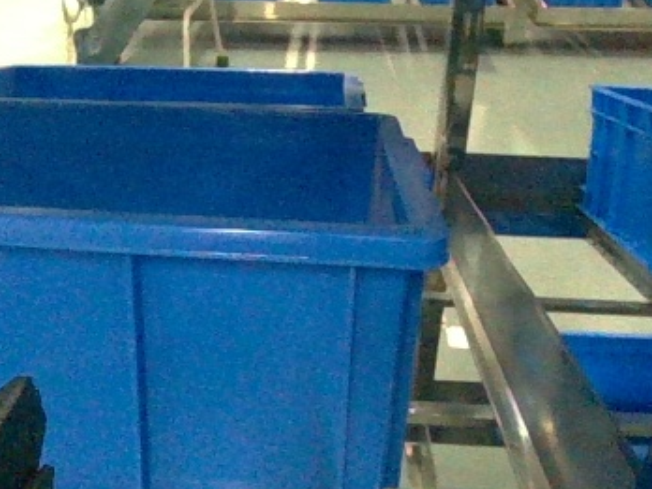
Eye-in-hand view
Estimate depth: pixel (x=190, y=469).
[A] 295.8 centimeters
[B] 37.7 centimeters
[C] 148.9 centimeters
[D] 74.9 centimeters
[B]

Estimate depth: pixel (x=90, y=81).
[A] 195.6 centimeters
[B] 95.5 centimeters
[B]

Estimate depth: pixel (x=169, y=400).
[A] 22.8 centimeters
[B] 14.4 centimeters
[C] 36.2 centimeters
[C]

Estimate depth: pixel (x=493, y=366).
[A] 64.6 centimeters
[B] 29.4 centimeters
[A]

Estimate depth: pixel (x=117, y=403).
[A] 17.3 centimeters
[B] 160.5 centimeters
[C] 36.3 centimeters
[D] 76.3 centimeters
[C]

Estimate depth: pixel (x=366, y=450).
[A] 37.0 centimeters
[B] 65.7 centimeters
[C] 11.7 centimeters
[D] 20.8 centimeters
[A]

